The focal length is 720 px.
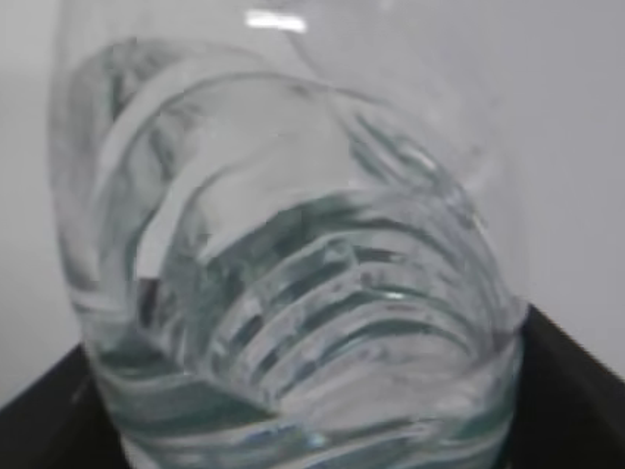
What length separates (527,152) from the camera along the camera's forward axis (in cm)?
35.4

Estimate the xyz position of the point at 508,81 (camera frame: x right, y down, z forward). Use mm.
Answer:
(98, -76, 355)

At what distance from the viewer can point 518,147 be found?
0.357 m

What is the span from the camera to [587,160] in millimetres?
332

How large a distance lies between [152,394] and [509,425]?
5.4 centimetres

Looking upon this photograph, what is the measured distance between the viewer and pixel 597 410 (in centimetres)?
8.4

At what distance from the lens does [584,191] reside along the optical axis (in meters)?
0.336

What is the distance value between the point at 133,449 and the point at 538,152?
288mm

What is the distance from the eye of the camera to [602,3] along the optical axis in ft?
1.039

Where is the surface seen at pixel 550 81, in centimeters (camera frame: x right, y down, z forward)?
(11.4, -7.3, 33.9)

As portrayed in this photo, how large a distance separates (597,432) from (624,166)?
27.0cm

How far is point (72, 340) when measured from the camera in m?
0.260

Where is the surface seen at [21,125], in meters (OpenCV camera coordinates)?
(-0.124, -0.046, 0.308)

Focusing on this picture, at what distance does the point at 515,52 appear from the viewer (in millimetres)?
350

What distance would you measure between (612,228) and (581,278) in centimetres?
2.9

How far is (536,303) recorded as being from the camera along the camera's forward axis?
1.190 ft
